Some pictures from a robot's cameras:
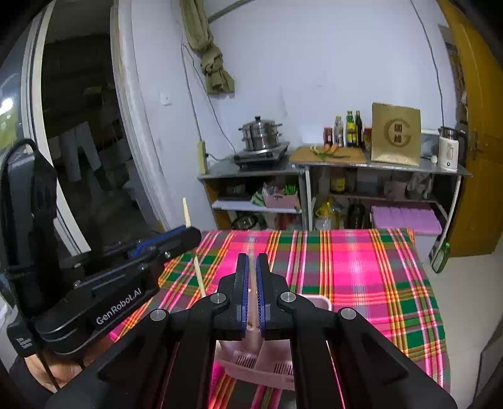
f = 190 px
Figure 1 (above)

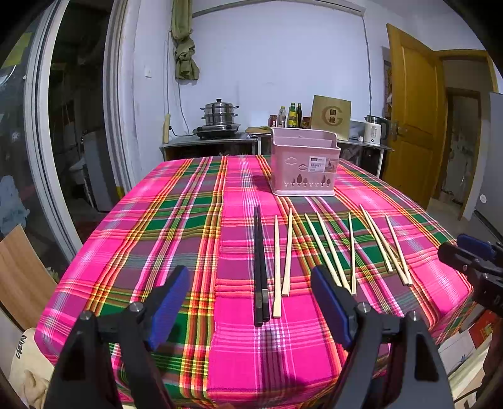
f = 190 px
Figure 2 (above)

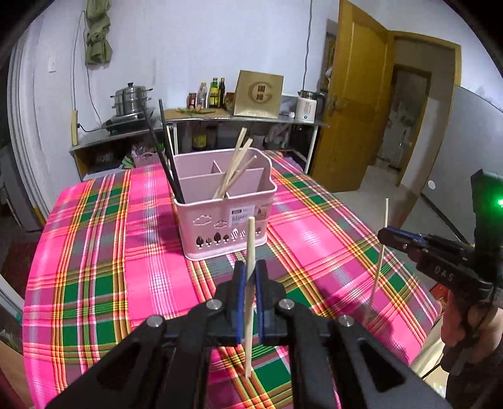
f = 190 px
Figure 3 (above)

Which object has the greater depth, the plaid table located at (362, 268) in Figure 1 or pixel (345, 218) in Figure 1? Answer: That would be pixel (345, 218) in Figure 1.
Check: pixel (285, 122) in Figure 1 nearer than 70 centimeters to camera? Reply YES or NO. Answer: NO
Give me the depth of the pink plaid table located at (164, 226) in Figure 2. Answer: Roughly 31.1 centimeters.
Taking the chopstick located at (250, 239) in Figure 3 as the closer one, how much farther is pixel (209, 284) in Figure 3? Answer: By about 14.4 centimeters.
